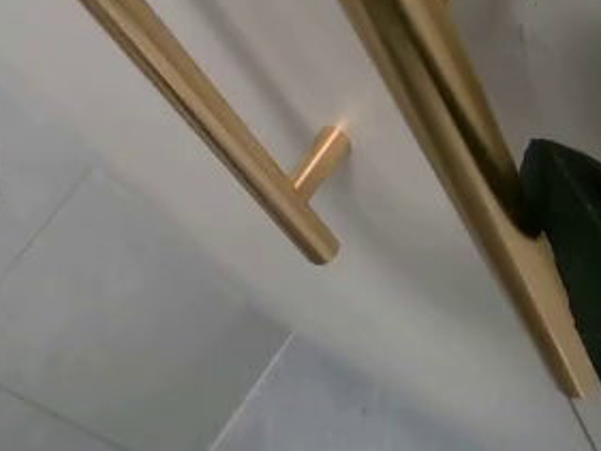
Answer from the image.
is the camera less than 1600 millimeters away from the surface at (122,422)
Yes
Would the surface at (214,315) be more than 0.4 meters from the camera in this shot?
Yes
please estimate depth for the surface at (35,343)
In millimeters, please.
580
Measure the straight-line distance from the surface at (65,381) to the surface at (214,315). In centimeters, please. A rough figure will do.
16
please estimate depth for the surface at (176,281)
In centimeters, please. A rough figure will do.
65
